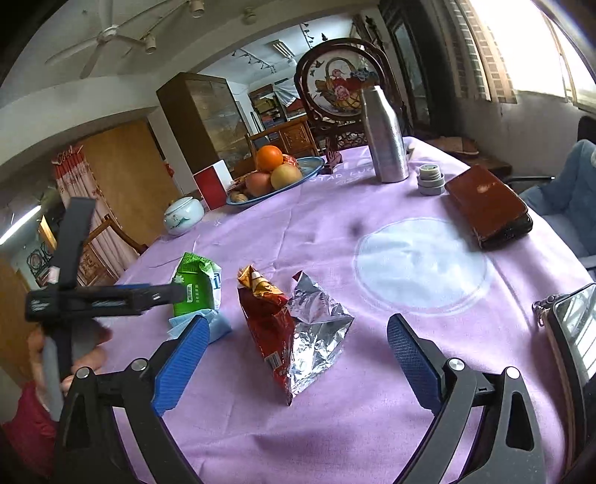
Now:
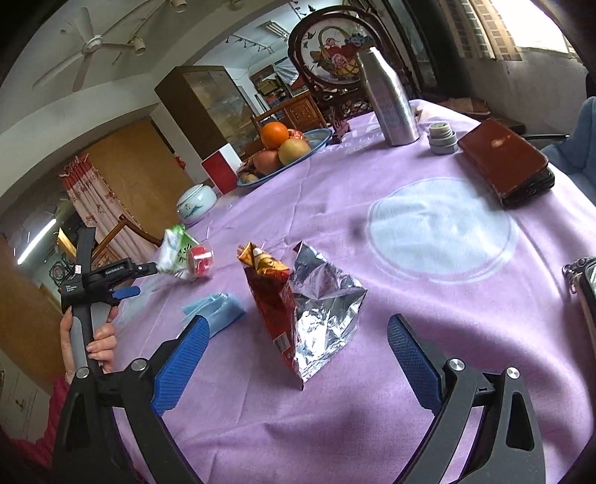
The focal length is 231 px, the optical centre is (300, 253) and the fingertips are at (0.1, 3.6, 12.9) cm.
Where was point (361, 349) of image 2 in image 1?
[345, 370]
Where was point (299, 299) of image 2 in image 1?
[296, 322]
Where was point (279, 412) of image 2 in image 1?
[267, 425]
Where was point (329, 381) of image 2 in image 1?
[315, 398]
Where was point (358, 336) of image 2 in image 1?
[342, 359]
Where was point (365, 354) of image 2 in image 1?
[349, 375]
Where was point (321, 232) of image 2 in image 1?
[309, 260]
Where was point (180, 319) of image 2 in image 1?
[168, 330]
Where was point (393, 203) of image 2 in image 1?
[380, 238]
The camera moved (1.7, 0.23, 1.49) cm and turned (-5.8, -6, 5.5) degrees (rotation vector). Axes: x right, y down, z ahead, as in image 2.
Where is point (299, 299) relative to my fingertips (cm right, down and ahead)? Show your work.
Match in image 1: (296, 322)
Lens distortion: small
With the camera's turn undone = (296, 322) rotated by (5.8, 6, -5.5) degrees = (325, 296)
Disparity in x = 325 − 299 = 26 px
Pixels from centre = 325 − 300 = 25 px
Depth = (focal length × move right − pixels from centre × move ahead) ÷ disparity = (231 × 1.7 − 25 × 1.49) ÷ 26 = (392.7 − 37.25) ÷ 26 = 355.45 ÷ 26 = 13.7 cm
Right of the camera = (x − centre x) × depth ÷ focal length = (299 − 300) × 13.7 ÷ 231 = -0.1 cm
Down from the camera = (y − centre y) × depth ÷ focal length = (299 − 253) × 13.7 ÷ 231 = 2.7 cm
From the fingertips = (right, down, depth) − fingertips = (-0.1, 2.7, 13.7) − (0.1, 3.6, 12.9) = (-0.2, -0.9, 0.8) cm
Between the fingers? maybe
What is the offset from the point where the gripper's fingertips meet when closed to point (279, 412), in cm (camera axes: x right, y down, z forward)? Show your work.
Match in image 1: (267, 425)
Lens distortion: significant, but it mostly cancels in the depth
With the camera's turn undone = (267, 425) rotated by (5.8, 6, -5.5) degrees = (307, 391)
Disparity in x = 307 − 279 = 28 px
Pixels from centre = 307 − 300 = 7 px
Depth = (focal length × move right − pixels from centre × move ahead) ÷ disparity = (231 × 1.7 − 7 × 1.49) ÷ 28 = (392.7 − 10.43) ÷ 28 = 382.27 ÷ 28 = 13.7 cm
Right of the camera ≈ -1.5 cm
Down from the camera ≈ 11.5 cm
From the fingertips = (right, down, depth) − fingertips = (-1.5, 11.5, 13.7) − (0.1, 3.6, 12.9) = (-1.6, 7.9, 0.8) cm
Between the fingers? no
